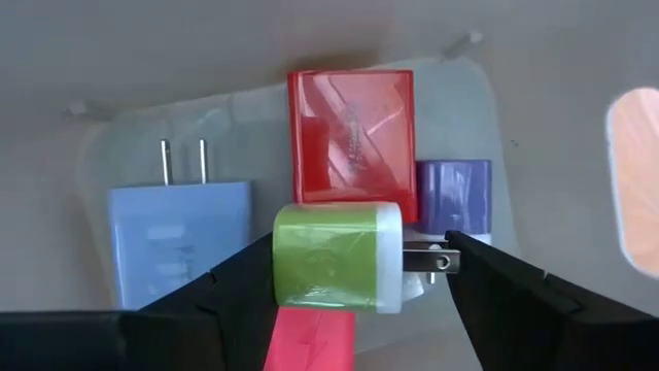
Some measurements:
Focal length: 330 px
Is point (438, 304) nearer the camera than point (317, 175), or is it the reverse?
point (317, 175)

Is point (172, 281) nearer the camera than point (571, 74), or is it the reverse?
point (172, 281)

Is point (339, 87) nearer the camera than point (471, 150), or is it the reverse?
point (339, 87)

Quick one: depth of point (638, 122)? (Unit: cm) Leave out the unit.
16.8

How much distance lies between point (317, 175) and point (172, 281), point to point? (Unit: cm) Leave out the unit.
6.4

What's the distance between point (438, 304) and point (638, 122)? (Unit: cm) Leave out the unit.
13.7

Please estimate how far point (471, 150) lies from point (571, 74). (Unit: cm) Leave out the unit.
6.5

